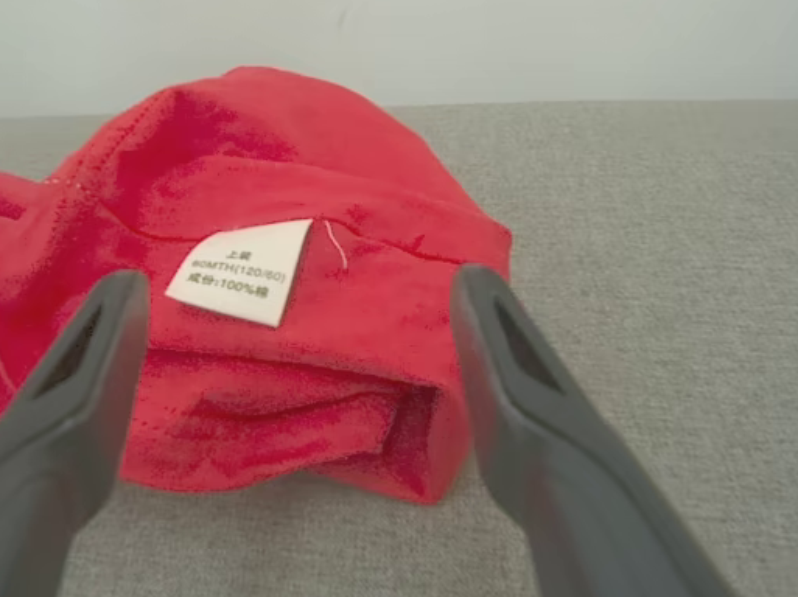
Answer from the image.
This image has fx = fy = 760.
Q: width of the small white care label at column 241, row 271?
A: 0.025 metres
B: 0.014 metres
C: 0.007 metres
D: 0.004 metres
A: A
Q: What's the camera's distance to the small white care label at column 241, row 271?
A: 0.173 metres
B: 0.250 metres
C: 0.361 metres
A: A
